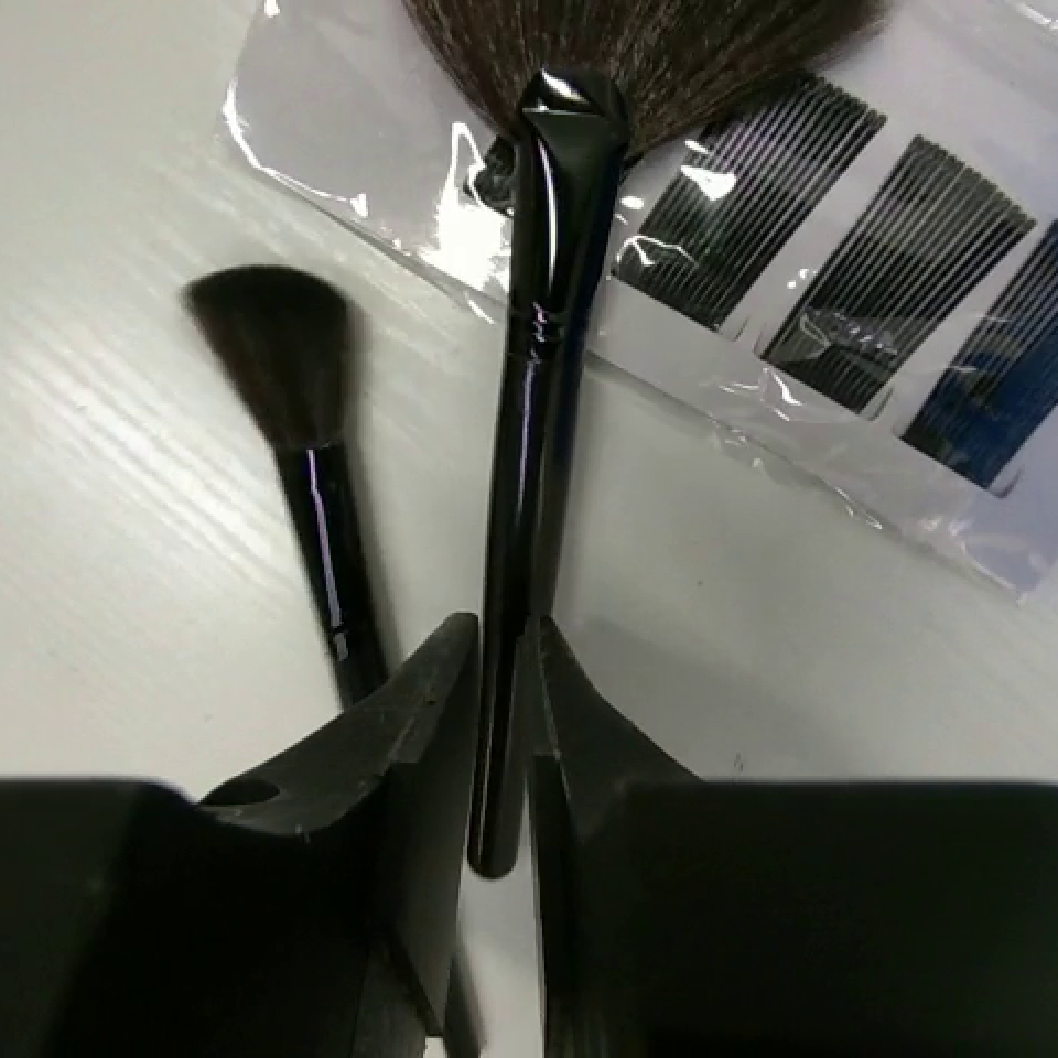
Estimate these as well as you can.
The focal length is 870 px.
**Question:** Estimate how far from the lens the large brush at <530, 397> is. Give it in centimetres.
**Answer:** 14.9 centimetres, roughly.

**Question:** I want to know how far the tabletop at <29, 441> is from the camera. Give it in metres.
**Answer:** I'd say 0.164 metres.

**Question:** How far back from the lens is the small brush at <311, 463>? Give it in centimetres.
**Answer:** The small brush at <311, 463> sits about 15.6 centimetres away.

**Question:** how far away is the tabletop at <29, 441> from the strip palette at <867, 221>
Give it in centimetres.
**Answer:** They're about 15.9 centimetres apart.

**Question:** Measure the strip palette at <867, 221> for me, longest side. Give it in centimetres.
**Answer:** It's about 4.4 centimetres long.

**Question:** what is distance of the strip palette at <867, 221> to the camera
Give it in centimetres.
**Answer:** Roughly 14.7 centimetres from the viewpoint.

